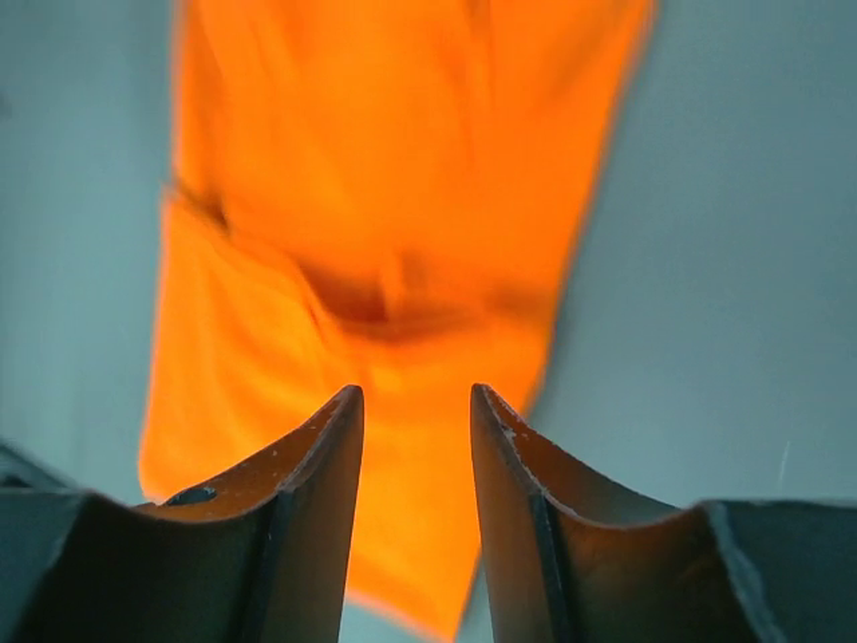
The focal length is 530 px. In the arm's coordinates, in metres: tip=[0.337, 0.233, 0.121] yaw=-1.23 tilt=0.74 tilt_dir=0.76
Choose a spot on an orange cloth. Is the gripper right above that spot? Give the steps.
Orange cloth: pixel (388, 201)
Spot straight below the gripper: (491, 328)
Error right in the picture ≈ -0.049 m
Error up in the picture ≈ 0.056 m
Picture right, in the arm's axes = (cos(yaw), sin(yaw)) = (cos(-1.23), sin(-1.23)) = (0.334, -0.942)
Picture up, in the arm's axes = (-sin(yaw), cos(yaw)) = (0.942, 0.334)
Move = error right × picture right + error up × picture up = -0.049 × (0.334, -0.942) + 0.056 × (0.942, 0.334) = (0.036, 0.065) m
New position = tip + move = (0.337, 0.233) + (0.036, 0.065) = (0.373, 0.298) m
Length of the move = √(0.036² + 0.065²) = 0.074 m
Lined up (within 0.02 m)? 0.074 ≥ 0.02, so no
